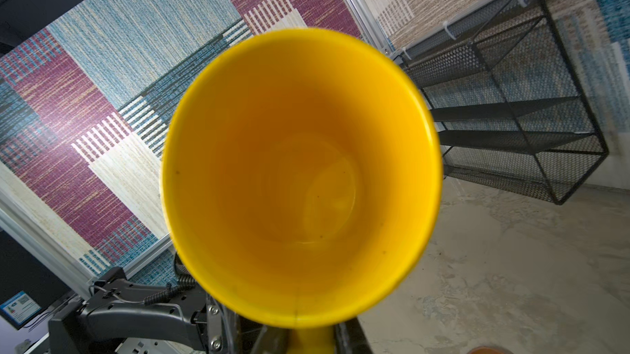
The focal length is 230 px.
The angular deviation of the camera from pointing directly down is 75°.
